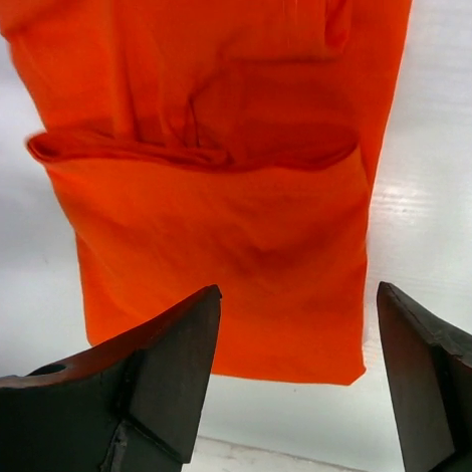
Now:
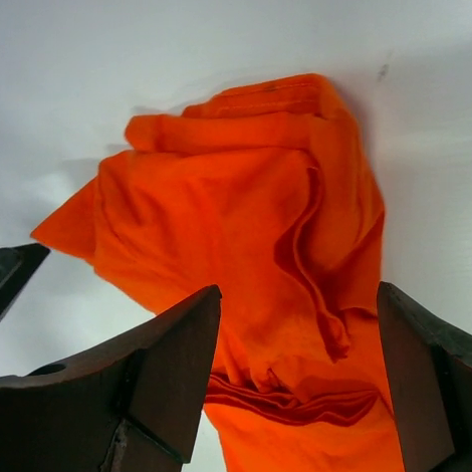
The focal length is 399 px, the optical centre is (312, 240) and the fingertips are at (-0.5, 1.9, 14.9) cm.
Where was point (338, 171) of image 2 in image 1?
out of view
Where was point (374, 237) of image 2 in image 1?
out of view
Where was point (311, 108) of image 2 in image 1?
out of view
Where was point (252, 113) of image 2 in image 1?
out of view
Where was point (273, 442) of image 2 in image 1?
[173, 237]
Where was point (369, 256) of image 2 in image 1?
out of view
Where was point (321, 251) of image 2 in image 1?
out of view
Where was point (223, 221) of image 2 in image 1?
out of view
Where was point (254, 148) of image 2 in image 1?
out of view
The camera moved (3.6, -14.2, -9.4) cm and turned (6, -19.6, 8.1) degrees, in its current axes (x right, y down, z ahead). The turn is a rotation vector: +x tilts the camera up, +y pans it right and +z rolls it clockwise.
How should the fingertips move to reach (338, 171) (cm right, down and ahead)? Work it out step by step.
In image 1: out of view, so can't triangulate
Depth by eye: about 18.6 cm
Right of the camera = (x - centre x) * depth / focal length = (338 - 312) * 18.6 / 399 = 1.2 cm
Down from the camera = (y - centre y) * depth / focal length = (171 - 240) * 18.6 / 399 = -3.2 cm
Offset = (right, down, depth) - fingertips = (1.2, -3.2, 18.6) - (-0.5, 1.9, 14.9) = (1.7, -5.1, 3.7) cm
If I closed now, would that point be between the fingertips? no
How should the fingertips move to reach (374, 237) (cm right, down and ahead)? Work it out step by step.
In image 1: out of view, so can't triangulate
Depth by eye: about 22.7 cm
Right of the camera = (x - centre x) * depth / focal length = (374 - 312) * 22.7 / 399 = 3.5 cm
Down from the camera = (y - centre y) * depth / focal length = (237 - 240) * 22.7 / 399 = -0.2 cm
Offset = (right, down, depth) - fingertips = (3.5, -0.2, 22.7) - (-0.5, 1.9, 14.9) = (4.0, -2.1, 7.8) cm
If I closed now, would that point be between the fingertips? no
